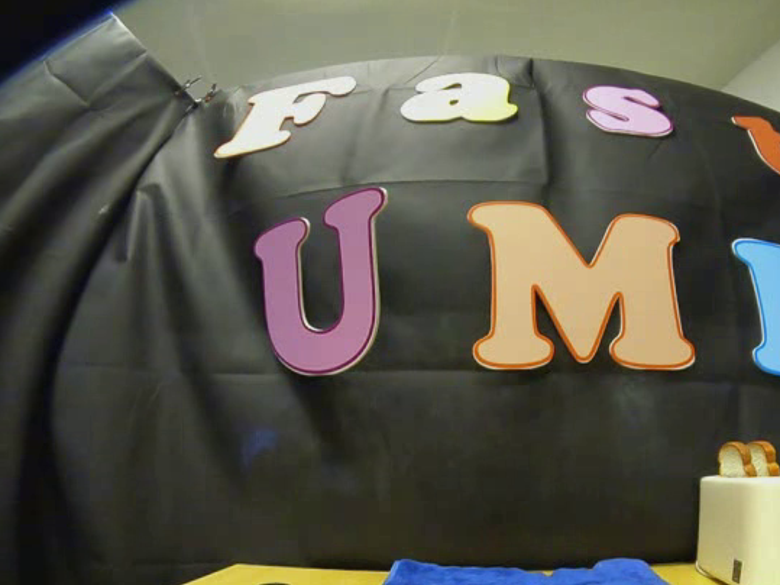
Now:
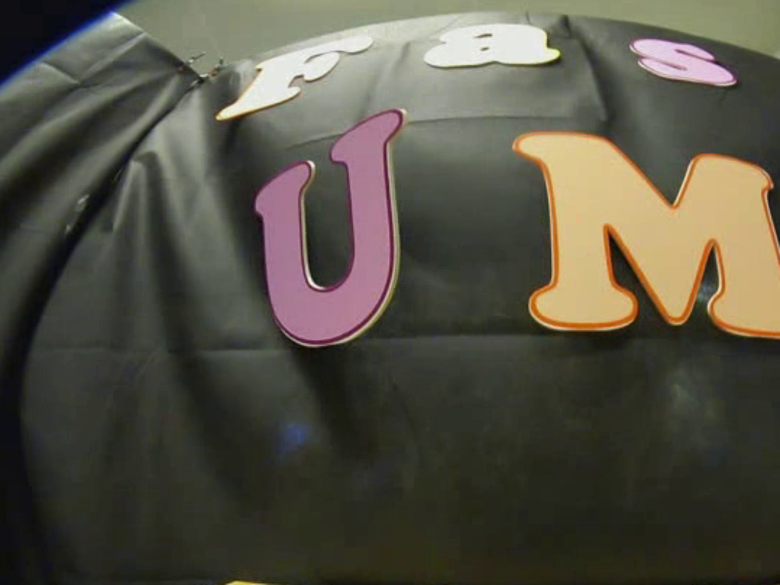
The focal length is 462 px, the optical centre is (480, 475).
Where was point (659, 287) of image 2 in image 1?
[571, 333]
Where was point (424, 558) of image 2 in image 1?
[396, 542]
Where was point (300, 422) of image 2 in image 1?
[296, 434]
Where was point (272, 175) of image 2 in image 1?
[270, 225]
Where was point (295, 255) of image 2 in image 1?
[293, 301]
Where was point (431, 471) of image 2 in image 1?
[399, 472]
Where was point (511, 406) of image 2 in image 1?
[459, 424]
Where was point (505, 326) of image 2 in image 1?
[456, 364]
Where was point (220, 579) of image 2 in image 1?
[226, 562]
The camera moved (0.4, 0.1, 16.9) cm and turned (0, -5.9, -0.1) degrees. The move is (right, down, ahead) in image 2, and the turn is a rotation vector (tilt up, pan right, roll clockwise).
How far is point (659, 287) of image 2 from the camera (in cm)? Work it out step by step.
Same point in image 1: (571, 333)
Lens distortion: too large to triangulate
Estimated depth ≈ 41.9 cm
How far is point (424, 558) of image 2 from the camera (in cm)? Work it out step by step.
Same point in image 1: (396, 542)
Lens distortion: too large to triangulate
Estimated depth ≈ 52.3 cm
